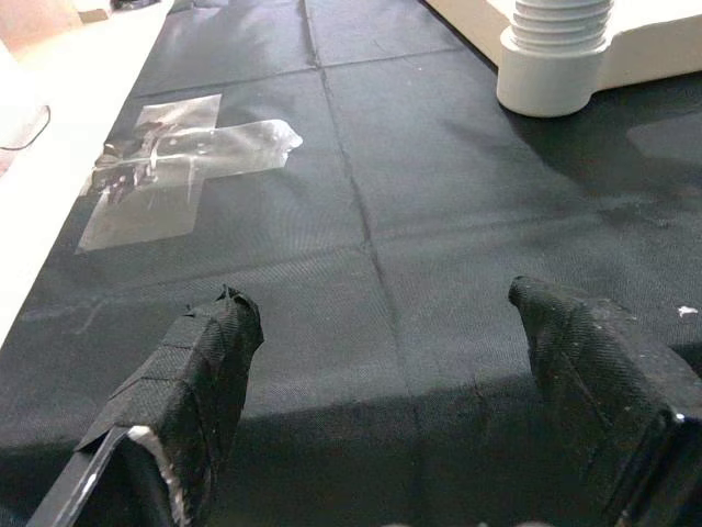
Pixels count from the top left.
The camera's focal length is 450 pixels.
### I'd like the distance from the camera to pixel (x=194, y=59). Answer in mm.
Roughly 383mm from the viewpoint.

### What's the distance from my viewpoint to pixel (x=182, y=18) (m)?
That's 0.461m.

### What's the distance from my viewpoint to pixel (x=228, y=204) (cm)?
About 23.4cm from the camera.

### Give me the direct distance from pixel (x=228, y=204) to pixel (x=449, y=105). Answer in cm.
Best guess: 15.5cm.

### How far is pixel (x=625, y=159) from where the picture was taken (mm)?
It's 229mm away.

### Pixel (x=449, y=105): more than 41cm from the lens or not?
nope

